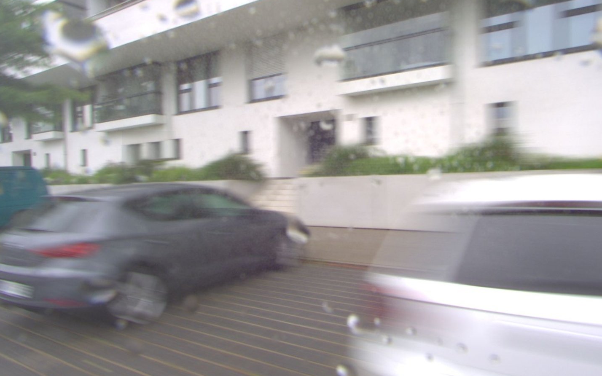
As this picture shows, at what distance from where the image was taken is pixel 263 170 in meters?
15.3

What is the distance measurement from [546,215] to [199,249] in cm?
410

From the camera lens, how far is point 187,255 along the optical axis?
196 inches

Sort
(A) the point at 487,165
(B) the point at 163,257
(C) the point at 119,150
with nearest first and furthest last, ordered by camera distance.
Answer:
1. (B) the point at 163,257
2. (A) the point at 487,165
3. (C) the point at 119,150

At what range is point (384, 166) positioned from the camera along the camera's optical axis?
1049 centimetres

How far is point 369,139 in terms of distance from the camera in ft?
43.6

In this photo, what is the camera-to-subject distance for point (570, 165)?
8.33 meters

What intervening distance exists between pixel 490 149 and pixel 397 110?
12.8 feet

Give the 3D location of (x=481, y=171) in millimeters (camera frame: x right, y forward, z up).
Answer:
(4059, 8994, 358)

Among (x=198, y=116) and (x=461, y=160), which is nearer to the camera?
(x=461, y=160)

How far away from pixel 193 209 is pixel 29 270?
171 cm

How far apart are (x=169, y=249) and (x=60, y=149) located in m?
24.0

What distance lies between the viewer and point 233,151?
1678 cm

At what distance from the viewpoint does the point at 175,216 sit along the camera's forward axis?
508 cm

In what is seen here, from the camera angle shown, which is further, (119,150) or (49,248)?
(119,150)

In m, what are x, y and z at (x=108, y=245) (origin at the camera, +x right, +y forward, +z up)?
(-1.88, 4.24, -0.55)

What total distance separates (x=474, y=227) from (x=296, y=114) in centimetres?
1342

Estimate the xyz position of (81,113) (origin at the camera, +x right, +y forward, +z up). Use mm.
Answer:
(-11847, 23682, 3897)

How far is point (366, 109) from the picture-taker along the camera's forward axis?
43.2ft

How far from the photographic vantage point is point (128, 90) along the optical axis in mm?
20468

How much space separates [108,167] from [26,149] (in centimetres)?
1413

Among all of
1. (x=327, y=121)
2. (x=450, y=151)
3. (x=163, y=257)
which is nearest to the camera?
(x=163, y=257)

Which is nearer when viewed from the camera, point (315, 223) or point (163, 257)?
point (163, 257)
